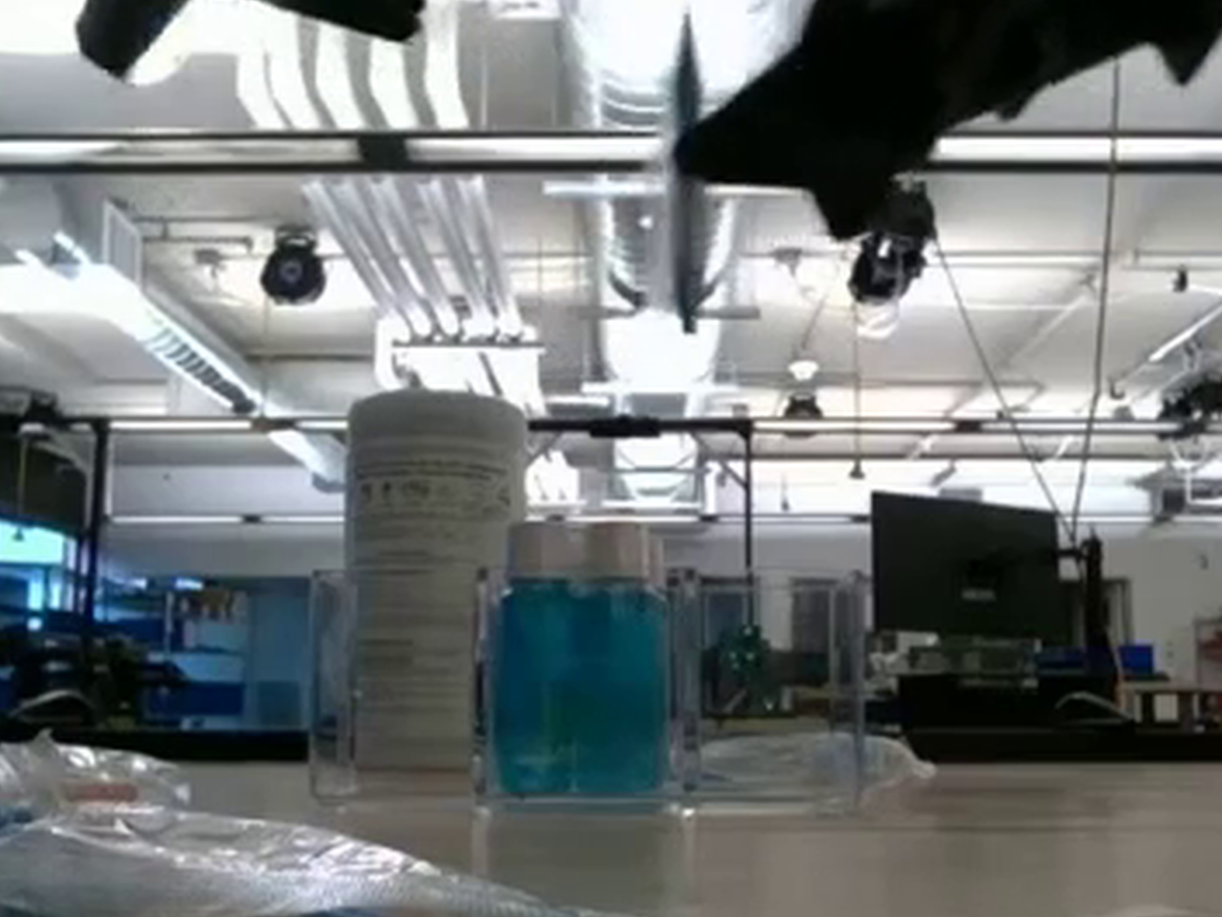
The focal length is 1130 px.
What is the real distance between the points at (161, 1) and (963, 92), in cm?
27.3
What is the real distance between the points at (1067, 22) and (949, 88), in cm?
5.3
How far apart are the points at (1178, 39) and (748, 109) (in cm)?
17.6
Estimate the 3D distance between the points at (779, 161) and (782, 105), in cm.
2.0
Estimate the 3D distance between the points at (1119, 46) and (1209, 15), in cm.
3.2
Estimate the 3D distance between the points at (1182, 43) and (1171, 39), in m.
0.006
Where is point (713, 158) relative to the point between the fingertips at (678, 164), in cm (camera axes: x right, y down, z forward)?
1.3, 0.0, -0.8
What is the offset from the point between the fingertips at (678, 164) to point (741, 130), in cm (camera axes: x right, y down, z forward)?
2.3, -0.9, -1.1
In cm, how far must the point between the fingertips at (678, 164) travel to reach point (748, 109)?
3.3
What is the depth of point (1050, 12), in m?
0.418
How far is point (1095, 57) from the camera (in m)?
0.440
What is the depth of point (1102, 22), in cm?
42.6
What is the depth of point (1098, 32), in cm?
42.8
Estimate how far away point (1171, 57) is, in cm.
45.2
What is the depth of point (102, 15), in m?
0.305
